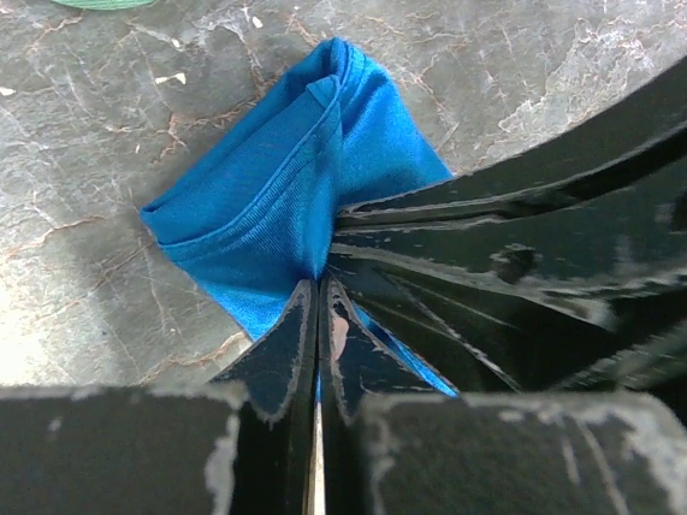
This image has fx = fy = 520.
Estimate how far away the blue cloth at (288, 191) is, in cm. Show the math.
Real size ≈ 8.7 cm
Opposite edges: (189, 275), (400, 97)
Size in pixels = √((400 − 189)² + (275 − 97)²) = 276 px
Depth = focal length × real size / size in pixels = 520 × 8.7 / 276 = 16.4 cm
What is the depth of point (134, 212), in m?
0.155
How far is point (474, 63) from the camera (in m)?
0.204
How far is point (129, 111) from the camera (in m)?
0.153
